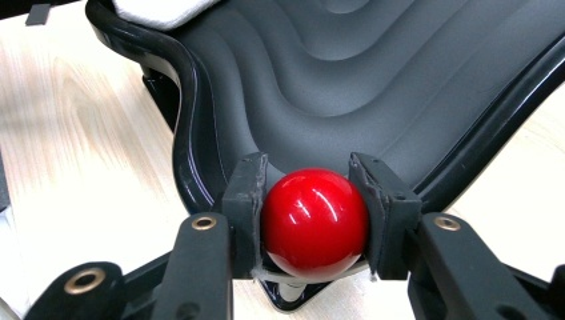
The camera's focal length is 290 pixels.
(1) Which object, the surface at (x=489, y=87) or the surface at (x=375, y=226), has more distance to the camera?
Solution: the surface at (x=489, y=87)
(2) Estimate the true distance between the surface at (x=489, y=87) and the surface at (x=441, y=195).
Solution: about 2.3 inches
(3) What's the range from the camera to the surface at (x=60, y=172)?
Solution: about 9.7 inches
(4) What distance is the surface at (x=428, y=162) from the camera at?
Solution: about 5.2 inches
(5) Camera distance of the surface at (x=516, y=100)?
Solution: about 4.8 inches
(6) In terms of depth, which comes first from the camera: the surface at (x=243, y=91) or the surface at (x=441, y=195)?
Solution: the surface at (x=441, y=195)
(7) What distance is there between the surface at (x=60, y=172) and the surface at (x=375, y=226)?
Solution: about 10.7 inches
